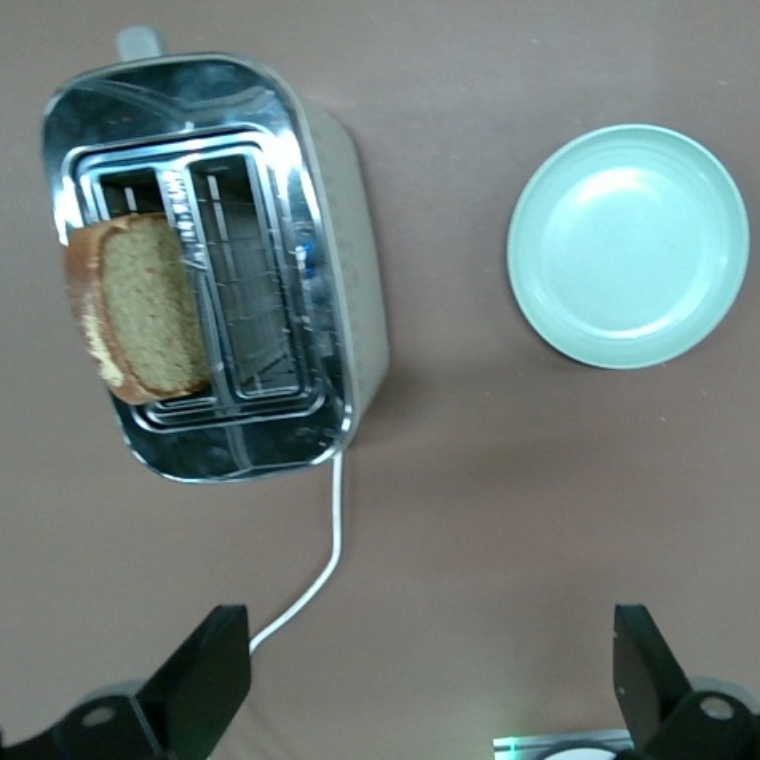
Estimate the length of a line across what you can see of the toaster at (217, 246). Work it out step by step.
Physical span: about 24.5 cm
Edge pixels: (176, 56), (268, 474)
Span in pixels = sqrt((268 - 176)^2 + (474 - 56)^2) = 428 px
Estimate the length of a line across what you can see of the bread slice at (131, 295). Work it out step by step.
Physical span: about 9.9 cm
Edge pixels: (110, 221), (160, 398)
Span in pixels = sqrt((160 - 110)^2 + (398 - 221)^2) = 184 px
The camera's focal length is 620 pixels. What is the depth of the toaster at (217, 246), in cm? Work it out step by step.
Depth = focal length * physical span / span in pixels = 620 * 24.5 / 428 = 35.5 cm
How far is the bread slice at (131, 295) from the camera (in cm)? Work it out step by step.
Depth = focal length * physical span / span in pixels = 620 * 9.9 / 184 = 33.4 cm
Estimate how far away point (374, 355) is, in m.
0.475
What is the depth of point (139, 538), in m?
0.606
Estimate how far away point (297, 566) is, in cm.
61.4
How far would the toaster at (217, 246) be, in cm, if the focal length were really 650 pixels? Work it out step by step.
Depth = focal length * physical span / span in pixels = 650 * 24.5 / 428 = 37.2 cm
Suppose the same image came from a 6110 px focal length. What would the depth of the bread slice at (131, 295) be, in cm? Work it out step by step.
Depth = focal length * physical span / span in pixels = 6110 * 9.9 / 184 = 328.7 cm
